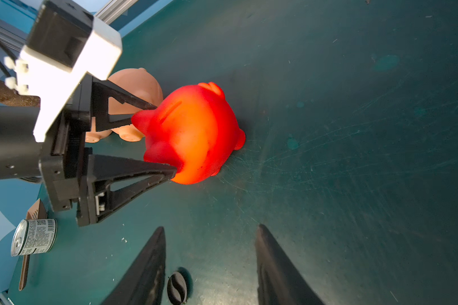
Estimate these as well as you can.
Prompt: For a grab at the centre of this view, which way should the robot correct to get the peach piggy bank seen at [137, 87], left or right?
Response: left

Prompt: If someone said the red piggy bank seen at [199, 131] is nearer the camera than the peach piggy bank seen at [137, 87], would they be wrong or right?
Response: right

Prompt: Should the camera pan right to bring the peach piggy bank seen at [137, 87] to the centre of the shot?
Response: no

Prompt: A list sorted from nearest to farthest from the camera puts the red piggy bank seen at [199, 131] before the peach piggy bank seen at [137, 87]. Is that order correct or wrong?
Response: correct

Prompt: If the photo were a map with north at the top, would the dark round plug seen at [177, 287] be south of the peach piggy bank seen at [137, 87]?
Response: yes

